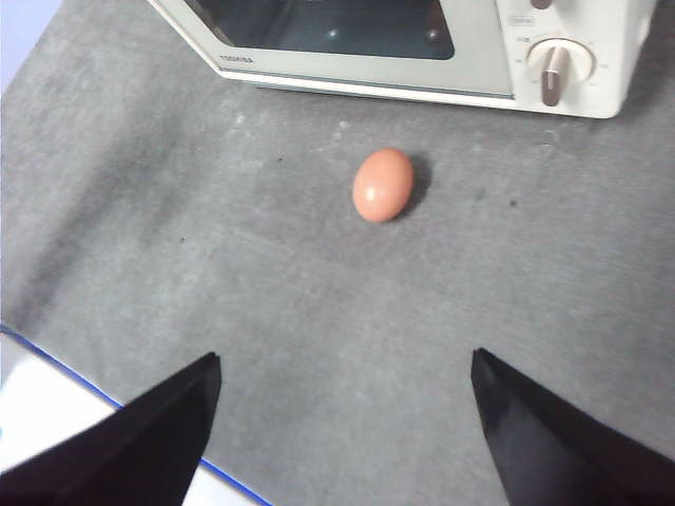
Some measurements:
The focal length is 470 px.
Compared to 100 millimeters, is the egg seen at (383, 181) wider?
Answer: No.
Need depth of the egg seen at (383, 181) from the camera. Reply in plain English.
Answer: The distance between the lens and the egg seen at (383, 181) is 34.4 centimeters.
